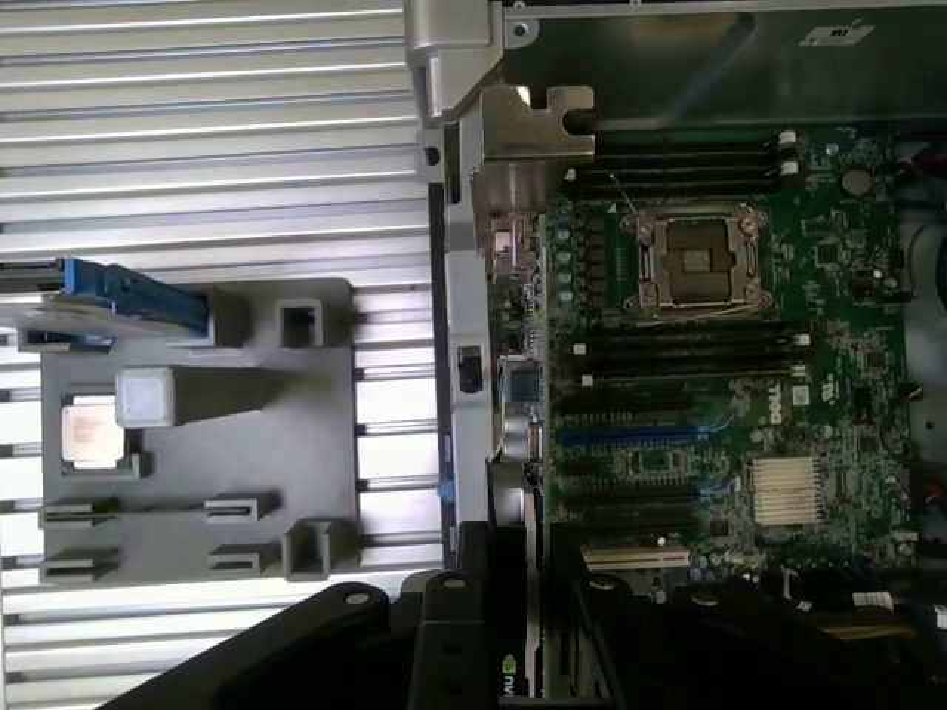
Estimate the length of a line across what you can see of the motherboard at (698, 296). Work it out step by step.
Actual span ≈ 29.9 cm
Opposite edges: (689, 134), (714, 575)
Span in pixels = √((714 − 689)² + (575 − 134)²) = 442 px
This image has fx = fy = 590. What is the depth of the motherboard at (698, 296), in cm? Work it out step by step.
Depth = focal length × actual span ÷ span in pixels = 590 × 29.9 ÷ 442 = 39.9 cm
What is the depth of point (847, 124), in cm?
39.8
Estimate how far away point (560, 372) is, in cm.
38.9
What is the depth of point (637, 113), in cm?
38.1
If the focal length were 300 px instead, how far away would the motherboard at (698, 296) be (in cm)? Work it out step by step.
Depth = focal length × actual span ÷ span in pixels = 300 × 29.9 ÷ 442 = 20.3 cm
